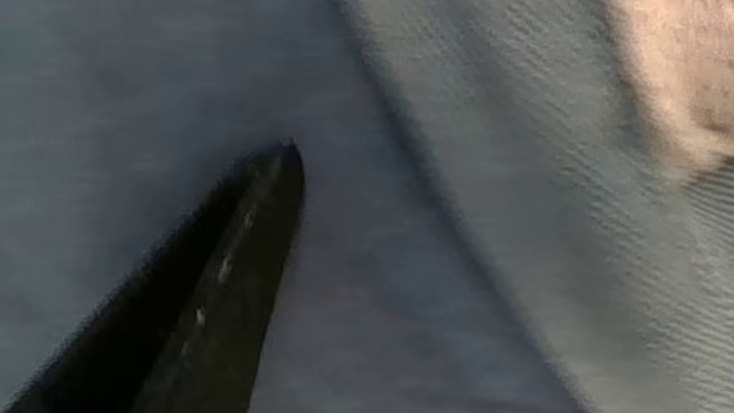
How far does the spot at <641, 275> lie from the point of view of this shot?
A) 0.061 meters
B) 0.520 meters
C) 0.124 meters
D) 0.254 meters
C
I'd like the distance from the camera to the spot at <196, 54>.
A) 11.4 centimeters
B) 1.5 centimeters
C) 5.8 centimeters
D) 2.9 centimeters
A
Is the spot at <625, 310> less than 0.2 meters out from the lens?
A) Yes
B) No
A
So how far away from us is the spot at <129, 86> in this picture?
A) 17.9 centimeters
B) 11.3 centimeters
B
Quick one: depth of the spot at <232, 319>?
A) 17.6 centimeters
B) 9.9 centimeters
B
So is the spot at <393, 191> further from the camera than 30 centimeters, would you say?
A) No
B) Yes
A
